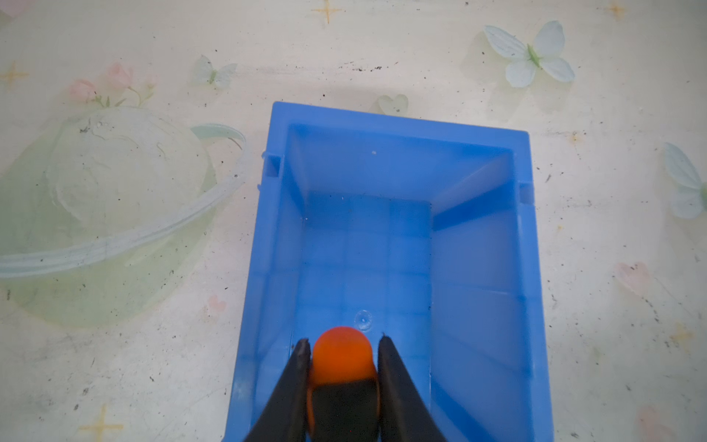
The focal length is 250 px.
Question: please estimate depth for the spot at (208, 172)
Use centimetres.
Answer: It's roughly 24.7 centimetres from the lens.

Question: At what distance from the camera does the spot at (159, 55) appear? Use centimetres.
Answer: It's roughly 27.1 centimetres from the lens.

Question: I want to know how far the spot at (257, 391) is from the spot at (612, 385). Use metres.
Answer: They're about 0.323 metres apart.

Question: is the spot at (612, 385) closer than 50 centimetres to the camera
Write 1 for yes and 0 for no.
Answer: 1

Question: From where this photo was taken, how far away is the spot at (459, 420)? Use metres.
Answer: That's 0.173 metres.

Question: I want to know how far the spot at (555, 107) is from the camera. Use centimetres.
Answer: About 29.5 centimetres from the camera.

